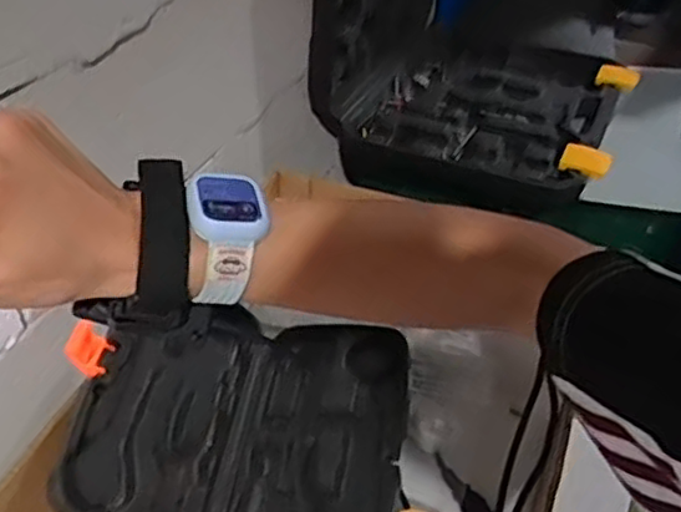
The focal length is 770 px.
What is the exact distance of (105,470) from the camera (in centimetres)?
62.7

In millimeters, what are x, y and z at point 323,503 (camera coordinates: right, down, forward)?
(-15, 208, 659)

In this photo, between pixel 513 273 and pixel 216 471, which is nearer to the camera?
pixel 513 273

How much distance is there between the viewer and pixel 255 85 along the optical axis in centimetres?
93.7

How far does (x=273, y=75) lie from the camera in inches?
37.60

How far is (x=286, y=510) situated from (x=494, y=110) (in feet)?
2.295

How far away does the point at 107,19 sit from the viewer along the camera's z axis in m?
0.627

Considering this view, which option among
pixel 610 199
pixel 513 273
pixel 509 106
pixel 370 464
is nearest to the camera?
pixel 513 273

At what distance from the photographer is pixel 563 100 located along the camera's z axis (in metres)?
1.234

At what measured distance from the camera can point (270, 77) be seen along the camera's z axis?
3.127 ft

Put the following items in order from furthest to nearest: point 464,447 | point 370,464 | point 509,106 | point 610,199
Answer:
point 509,106 → point 610,199 → point 464,447 → point 370,464

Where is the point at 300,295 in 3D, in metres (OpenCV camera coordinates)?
(-0.020, 0.019, 0.380)

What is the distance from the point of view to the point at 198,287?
1.175ft

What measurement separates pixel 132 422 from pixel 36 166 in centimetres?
38.2

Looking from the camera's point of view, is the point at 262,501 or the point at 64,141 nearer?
the point at 64,141

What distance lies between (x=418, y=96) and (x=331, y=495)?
2.285 ft

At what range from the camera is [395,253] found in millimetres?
384

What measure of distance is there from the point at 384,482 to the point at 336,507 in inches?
1.76

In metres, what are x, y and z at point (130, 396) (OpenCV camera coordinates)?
(-0.178, 0.118, 0.651)

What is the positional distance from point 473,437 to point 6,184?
58.1 centimetres

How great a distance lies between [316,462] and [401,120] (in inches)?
22.12

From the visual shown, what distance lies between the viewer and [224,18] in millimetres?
877

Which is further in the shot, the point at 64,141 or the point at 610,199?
the point at 610,199
